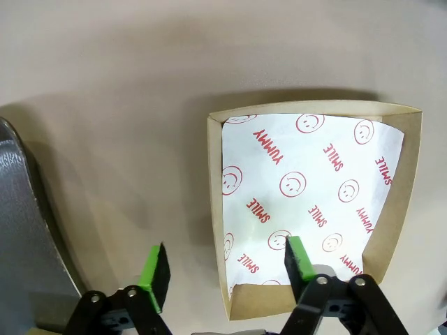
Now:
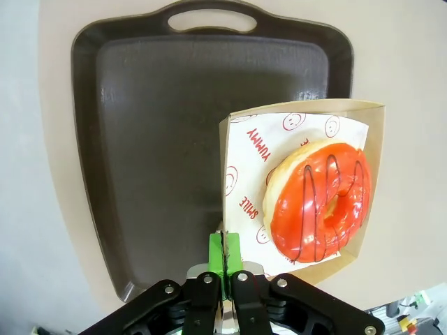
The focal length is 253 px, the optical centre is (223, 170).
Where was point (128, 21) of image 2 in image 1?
out of view
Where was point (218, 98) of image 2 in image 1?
out of view
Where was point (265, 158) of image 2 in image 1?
moved
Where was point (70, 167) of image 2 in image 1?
out of view
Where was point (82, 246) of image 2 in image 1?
out of view
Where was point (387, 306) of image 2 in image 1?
out of view
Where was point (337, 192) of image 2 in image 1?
moved
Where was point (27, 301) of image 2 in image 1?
out of view
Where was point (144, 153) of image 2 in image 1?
out of view
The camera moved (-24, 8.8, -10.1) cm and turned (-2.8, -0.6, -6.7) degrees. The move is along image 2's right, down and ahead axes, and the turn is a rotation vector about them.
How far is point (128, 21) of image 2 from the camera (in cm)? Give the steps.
Same point in image 1: out of view, so can't triangulate
Depth by eye ≈ 20.2 cm
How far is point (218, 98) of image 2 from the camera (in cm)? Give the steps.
Same point in image 1: out of view, so can't triangulate
Depth by eye ≈ 25.1 cm
